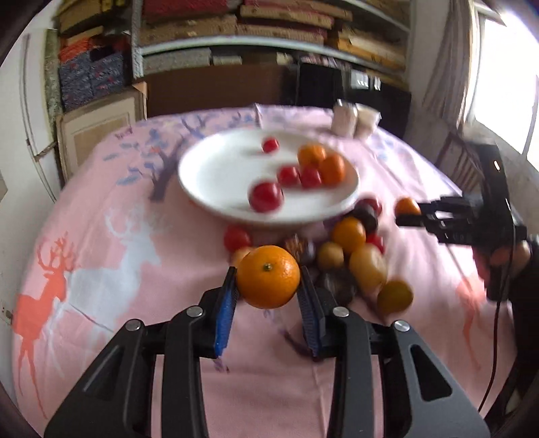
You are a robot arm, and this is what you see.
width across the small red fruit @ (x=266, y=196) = 4 cm
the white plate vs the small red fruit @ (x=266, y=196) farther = the white plate
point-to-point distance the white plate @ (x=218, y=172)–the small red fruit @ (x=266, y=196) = 12 cm
